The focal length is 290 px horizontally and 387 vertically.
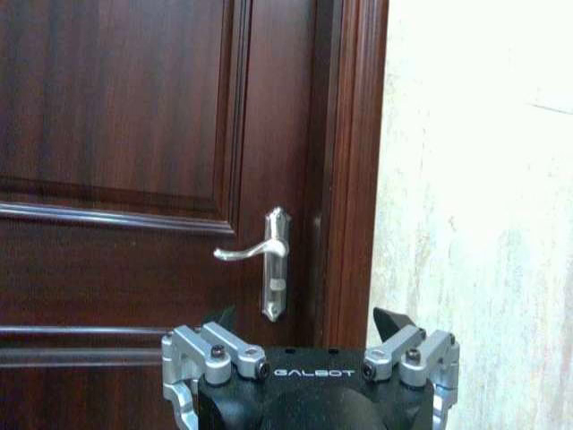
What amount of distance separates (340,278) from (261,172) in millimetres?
193

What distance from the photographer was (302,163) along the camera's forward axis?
1.682 ft

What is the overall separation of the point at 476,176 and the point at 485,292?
0.148 metres

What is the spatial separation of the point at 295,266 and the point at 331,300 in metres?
0.104

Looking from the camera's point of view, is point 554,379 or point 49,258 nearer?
point 49,258

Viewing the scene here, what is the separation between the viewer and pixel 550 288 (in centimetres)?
51.6

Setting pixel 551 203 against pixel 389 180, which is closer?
pixel 389 180

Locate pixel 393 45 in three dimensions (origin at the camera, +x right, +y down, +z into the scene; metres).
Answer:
(0.156, -0.198, 0.441)

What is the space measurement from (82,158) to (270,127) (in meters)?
0.296

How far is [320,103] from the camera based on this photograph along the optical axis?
462 millimetres

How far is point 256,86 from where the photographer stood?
0.495 metres

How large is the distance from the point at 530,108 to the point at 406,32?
0.823 feet

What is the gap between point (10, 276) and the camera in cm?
42.6

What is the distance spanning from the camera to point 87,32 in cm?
44.0

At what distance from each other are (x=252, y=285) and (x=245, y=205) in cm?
10.4

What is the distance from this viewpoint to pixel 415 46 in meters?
0.449

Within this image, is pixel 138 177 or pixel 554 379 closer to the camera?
pixel 138 177

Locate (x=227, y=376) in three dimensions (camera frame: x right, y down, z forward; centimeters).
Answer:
(-2.8, 5.3, 12.8)

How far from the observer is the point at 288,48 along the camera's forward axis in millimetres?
503

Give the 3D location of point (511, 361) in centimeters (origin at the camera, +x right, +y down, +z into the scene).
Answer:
(38.5, 18.8, 50.2)

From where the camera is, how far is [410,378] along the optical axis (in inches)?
4.95
